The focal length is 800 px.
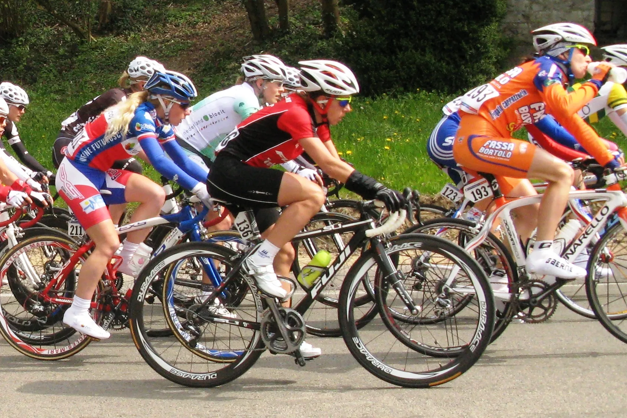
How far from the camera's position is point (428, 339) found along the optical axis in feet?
16.3

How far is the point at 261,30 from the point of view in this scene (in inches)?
752

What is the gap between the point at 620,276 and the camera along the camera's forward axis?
5.50m

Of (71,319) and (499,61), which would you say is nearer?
(71,319)

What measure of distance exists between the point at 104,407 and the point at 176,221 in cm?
130

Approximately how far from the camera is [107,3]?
72.0 feet

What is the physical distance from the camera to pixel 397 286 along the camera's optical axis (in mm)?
4508

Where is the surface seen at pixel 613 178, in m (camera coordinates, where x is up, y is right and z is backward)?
(0.19, 1.86, -4.98)

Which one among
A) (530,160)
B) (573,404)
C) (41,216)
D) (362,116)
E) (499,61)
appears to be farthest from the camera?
(499,61)

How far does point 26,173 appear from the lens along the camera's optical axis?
6312mm

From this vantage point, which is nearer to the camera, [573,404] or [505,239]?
[573,404]

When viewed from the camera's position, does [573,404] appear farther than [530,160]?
No

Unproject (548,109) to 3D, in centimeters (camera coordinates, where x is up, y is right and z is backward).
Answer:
(66, 156, -536)

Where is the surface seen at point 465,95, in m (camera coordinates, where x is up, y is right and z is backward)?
(0.77, 1.03, -5.43)

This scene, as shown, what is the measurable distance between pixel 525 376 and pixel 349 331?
1.11 meters

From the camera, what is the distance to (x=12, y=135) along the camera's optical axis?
293 inches

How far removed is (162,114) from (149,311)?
1.29 m

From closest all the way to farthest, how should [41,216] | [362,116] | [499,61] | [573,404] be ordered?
[573,404] → [41,216] → [362,116] → [499,61]

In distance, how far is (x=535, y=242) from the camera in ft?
16.5

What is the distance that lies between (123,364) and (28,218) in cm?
230

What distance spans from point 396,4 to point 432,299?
1096 cm

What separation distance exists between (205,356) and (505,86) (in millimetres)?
2615

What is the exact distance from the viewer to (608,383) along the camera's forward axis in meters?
4.56
